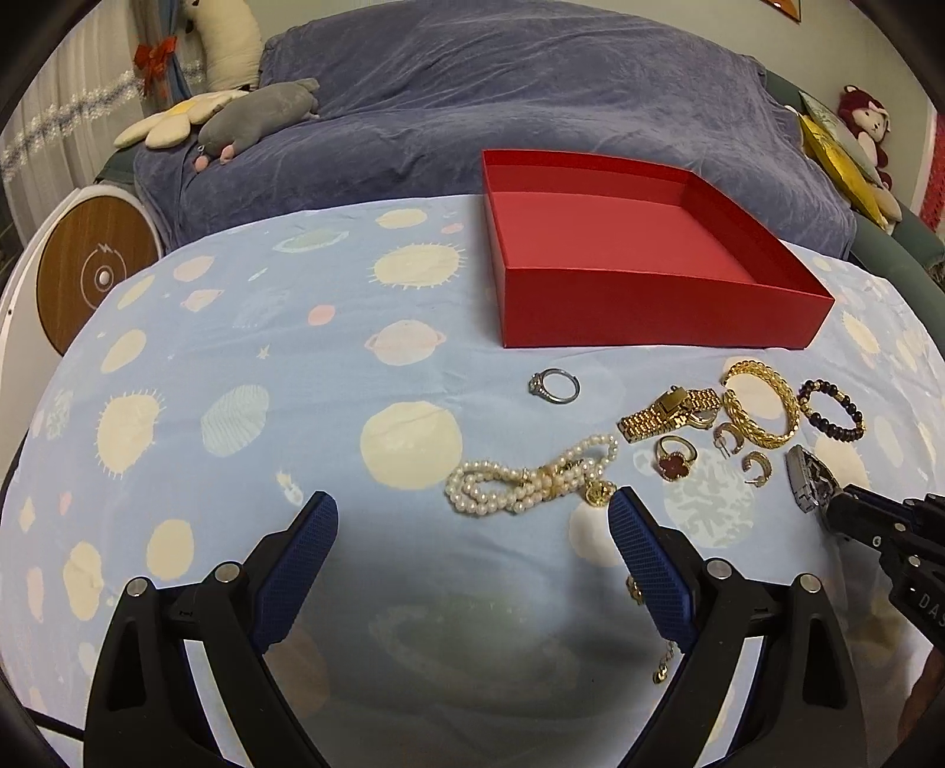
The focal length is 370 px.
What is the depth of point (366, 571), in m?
0.121
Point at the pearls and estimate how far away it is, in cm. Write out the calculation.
Position in the image: (526, 482)
Endpoints: (445, 487), (604, 469)
Apparent size = sqrt((604 - 445)**2 + (487 - 469)**2) = 160 px
Real size ~ 6.3 cm
Depth = focal length * real size / apparent size = 370 * 6.3 / 160 = 14.6 cm
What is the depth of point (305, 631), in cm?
10.4
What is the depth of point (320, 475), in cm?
14.6
